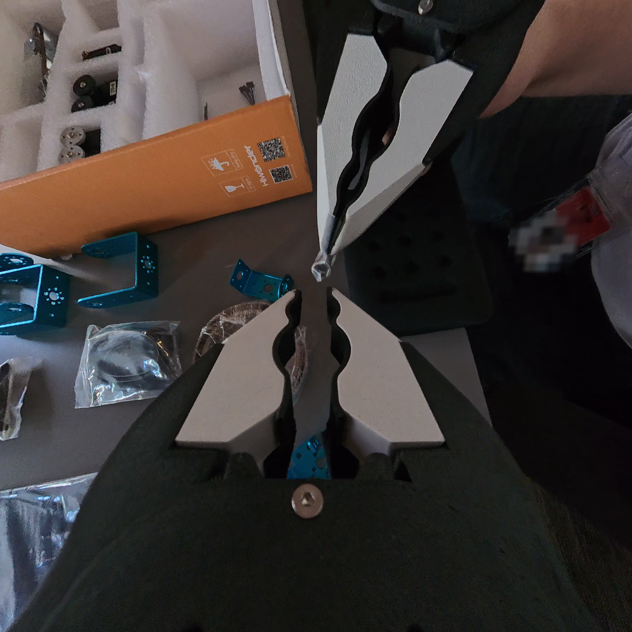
Report the depth value at the orange box seen at (137, 191). Give it in cm. Number only. -> 21.0
What's the distance to the surface at (328, 227) from the camera position in cm? Number only. -> 15.0
Any idea how far the orange box seen at (137, 191) is from the surface at (328, 227) in cm? Number only. -> 16.7
